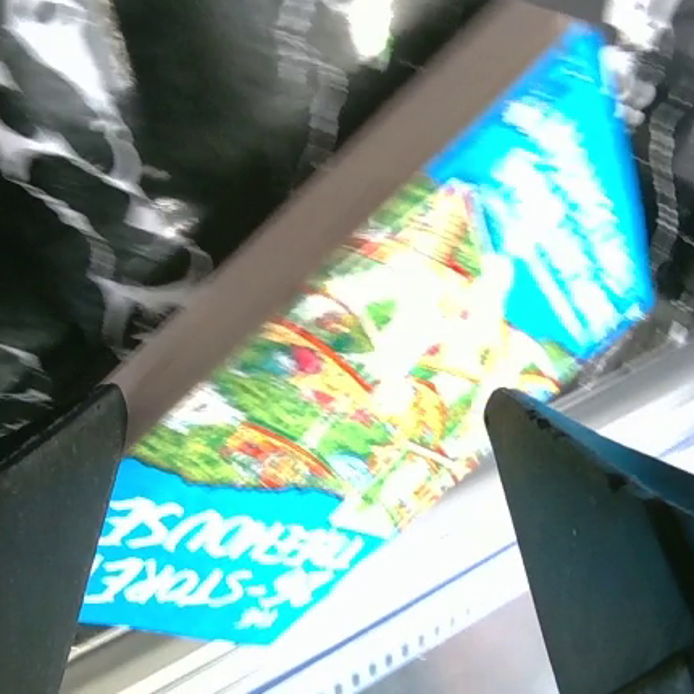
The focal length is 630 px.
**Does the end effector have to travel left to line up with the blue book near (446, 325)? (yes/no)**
No

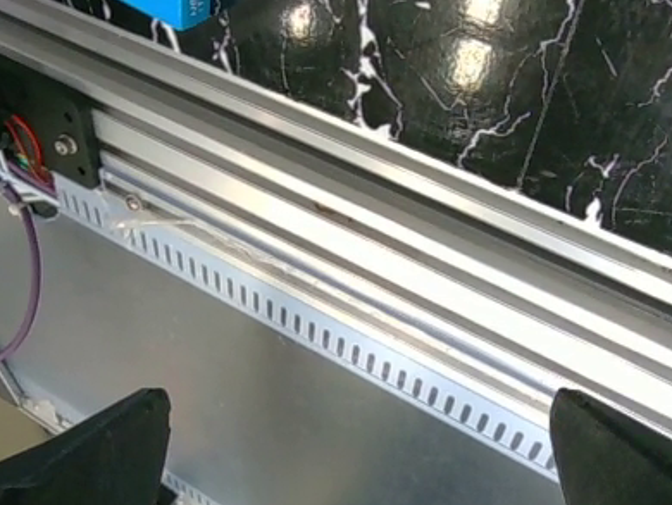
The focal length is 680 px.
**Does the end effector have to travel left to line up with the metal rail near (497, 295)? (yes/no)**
No

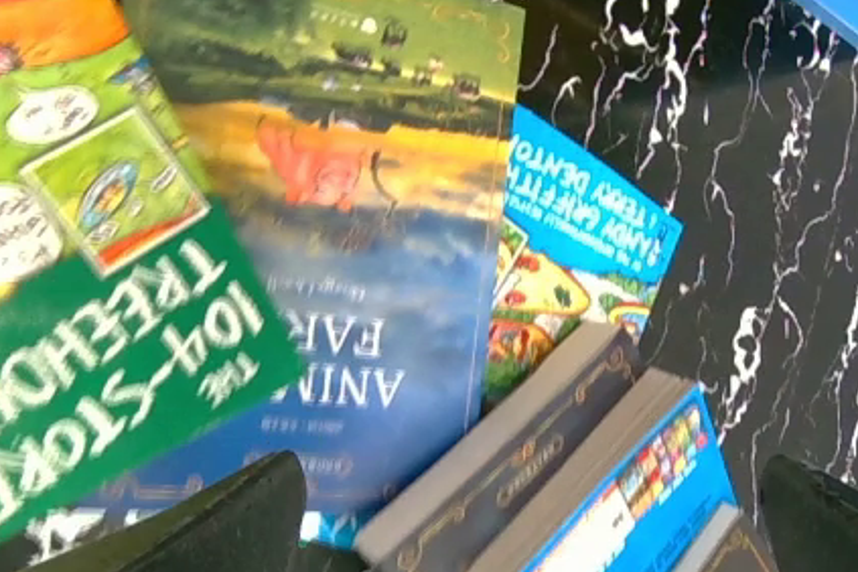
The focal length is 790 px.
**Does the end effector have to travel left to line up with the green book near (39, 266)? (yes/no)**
Yes

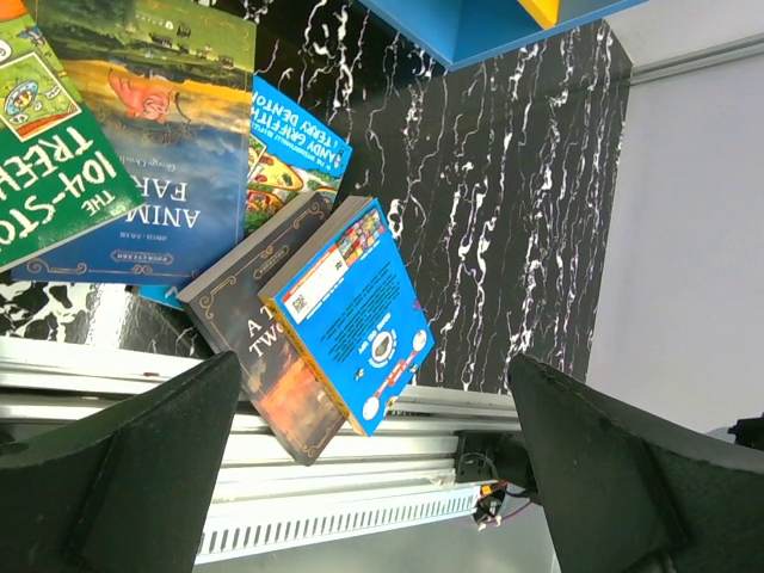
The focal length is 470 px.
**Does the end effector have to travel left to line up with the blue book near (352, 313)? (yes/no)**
Yes

